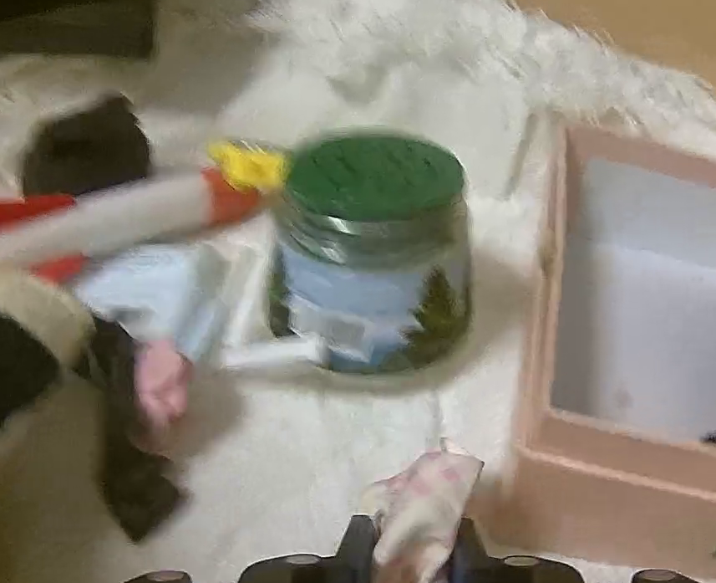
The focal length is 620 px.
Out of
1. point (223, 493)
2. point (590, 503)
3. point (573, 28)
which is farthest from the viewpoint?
point (573, 28)

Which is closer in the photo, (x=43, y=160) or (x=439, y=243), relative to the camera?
(x=439, y=243)

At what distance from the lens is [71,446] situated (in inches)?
8.54

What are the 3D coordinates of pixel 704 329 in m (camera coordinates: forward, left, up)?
(0.276, -0.171, -0.014)

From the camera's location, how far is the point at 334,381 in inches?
9.65

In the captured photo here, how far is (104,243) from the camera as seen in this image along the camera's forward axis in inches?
11.39

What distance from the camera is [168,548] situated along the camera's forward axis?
18.6 cm

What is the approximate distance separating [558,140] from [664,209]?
0.072m

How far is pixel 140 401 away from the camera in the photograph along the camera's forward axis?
0.203 m

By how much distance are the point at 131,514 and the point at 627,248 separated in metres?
0.275

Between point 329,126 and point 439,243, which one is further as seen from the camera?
point 329,126

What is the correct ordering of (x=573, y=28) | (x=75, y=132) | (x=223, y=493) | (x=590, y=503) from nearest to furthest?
(x=590, y=503)
(x=223, y=493)
(x=75, y=132)
(x=573, y=28)

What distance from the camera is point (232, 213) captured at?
1.074 ft

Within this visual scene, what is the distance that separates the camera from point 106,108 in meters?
0.281

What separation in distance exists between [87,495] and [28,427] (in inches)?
1.83

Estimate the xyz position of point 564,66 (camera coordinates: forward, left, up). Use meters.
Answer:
(0.321, -0.111, 0.129)

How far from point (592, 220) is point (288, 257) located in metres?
0.178

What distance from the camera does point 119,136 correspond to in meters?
0.299

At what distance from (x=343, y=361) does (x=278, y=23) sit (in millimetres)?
239

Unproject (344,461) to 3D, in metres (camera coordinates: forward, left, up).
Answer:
(0.216, 0.005, -0.060)

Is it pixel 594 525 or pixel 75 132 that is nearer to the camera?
pixel 594 525

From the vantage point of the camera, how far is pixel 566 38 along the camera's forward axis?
12.65 inches

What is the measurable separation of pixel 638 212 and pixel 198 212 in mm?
229
